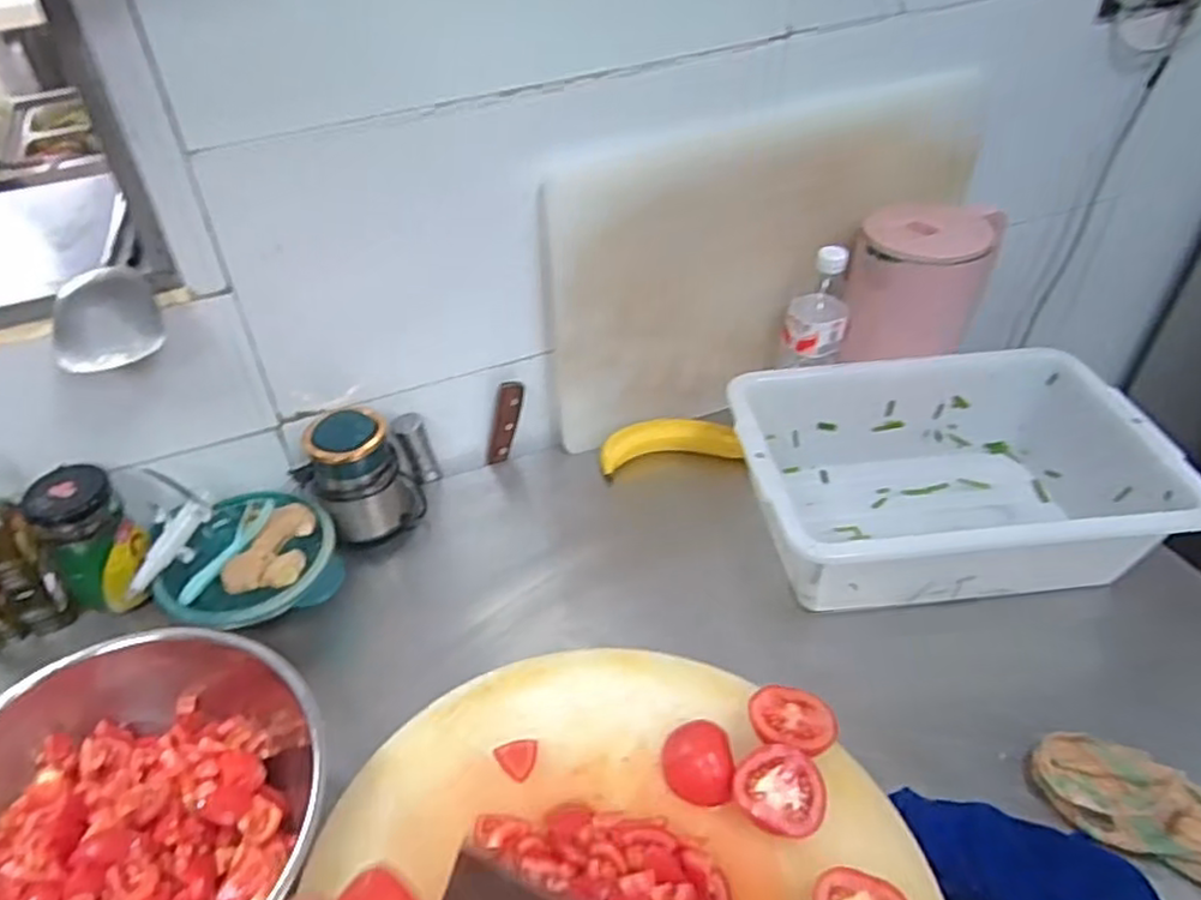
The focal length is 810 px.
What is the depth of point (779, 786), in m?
0.59
